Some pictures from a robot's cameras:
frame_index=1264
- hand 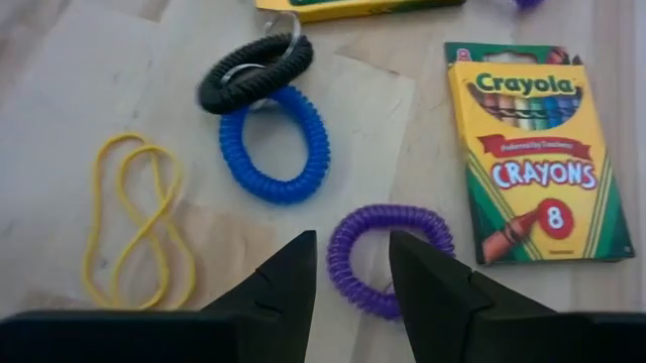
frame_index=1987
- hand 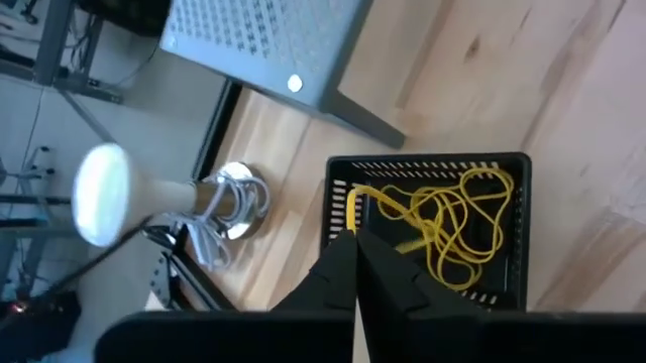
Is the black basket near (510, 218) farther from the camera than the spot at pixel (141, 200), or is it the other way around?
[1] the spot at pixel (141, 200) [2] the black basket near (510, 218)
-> 1
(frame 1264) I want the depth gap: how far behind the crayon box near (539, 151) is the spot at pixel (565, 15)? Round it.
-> 4 cm.
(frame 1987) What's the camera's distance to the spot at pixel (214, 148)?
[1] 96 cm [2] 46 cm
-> 2
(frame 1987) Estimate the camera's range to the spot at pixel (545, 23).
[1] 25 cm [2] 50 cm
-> 1
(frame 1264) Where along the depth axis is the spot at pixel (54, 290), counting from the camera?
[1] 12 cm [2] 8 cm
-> 1
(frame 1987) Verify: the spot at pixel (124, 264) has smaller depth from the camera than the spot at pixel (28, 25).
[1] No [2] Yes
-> 2
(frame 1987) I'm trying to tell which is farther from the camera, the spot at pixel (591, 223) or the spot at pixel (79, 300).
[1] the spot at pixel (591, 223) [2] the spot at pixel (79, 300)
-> 2
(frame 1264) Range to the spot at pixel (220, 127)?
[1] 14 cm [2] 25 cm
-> 1
